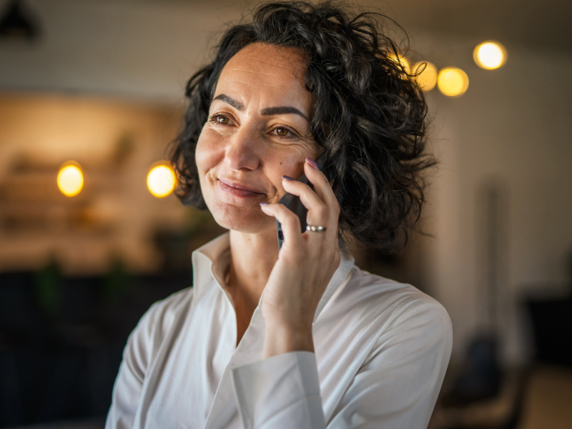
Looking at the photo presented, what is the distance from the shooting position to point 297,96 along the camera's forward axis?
1.11 meters

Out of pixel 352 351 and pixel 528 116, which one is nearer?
pixel 352 351

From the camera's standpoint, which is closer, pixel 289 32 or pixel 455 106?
pixel 289 32

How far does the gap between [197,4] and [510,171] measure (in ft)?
14.2

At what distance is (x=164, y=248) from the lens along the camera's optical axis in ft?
16.4

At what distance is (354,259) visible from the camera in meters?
1.26

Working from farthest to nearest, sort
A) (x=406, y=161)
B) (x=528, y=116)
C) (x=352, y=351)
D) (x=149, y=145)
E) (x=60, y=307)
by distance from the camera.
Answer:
(x=528, y=116) > (x=149, y=145) > (x=60, y=307) > (x=406, y=161) > (x=352, y=351)

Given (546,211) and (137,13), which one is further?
(546,211)

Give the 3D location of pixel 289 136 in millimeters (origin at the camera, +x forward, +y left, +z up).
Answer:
(1119, -9, 181)

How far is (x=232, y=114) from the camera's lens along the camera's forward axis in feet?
3.76

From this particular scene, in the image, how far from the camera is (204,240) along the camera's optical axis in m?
5.06

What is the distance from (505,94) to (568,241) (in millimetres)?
2253

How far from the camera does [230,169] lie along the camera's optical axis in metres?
1.08

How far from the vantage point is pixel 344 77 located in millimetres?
1152

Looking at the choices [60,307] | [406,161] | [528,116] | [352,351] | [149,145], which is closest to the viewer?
[352,351]

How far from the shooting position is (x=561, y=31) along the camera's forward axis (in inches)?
218

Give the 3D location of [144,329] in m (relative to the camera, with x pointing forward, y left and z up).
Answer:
(1.35, 0.40, -0.32)

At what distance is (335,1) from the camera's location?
1.42 m

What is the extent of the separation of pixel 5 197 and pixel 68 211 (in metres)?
0.59

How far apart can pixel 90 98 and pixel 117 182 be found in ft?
2.99

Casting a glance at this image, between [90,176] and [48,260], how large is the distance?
3.40 ft

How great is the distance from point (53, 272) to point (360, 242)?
3615 millimetres

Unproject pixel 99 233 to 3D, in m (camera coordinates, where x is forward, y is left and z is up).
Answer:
(4.95, 1.94, -0.20)
